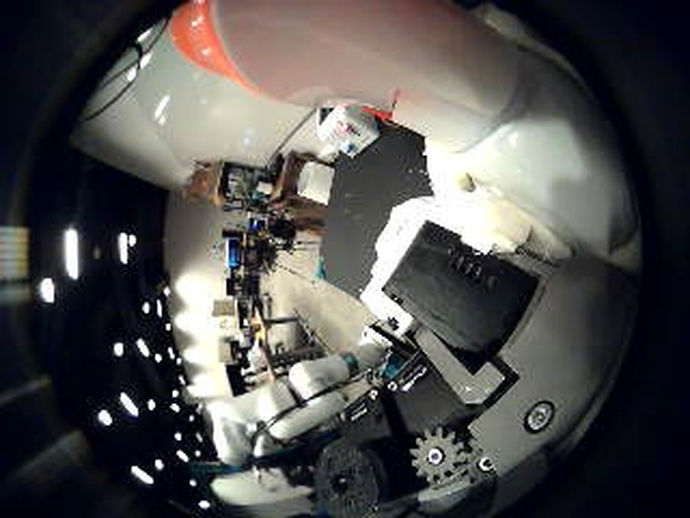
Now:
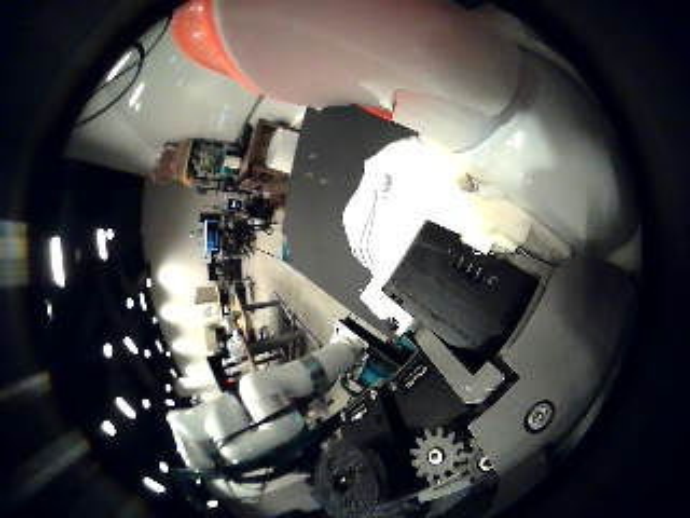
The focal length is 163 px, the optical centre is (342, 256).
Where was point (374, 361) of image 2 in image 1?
[398, 359]
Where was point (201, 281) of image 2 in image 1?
[219, 295]
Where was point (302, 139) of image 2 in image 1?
[338, 178]
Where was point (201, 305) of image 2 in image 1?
[217, 317]
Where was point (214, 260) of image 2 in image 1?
[233, 275]
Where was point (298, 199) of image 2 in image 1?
[336, 228]
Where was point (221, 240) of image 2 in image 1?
[242, 257]
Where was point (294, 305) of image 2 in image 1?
[312, 322]
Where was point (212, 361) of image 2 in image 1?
[229, 370]
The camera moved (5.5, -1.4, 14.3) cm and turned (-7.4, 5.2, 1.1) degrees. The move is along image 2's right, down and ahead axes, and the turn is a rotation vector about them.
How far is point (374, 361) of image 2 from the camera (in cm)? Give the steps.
Match in image 1: (398, 359)
Lens distortion: too large to triangulate
Depth by eye: about 39.6 cm
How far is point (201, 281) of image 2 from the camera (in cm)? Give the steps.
Match in image 1: (219, 295)
Lens distortion: too large to triangulate
Depth by eye: about 453.0 cm
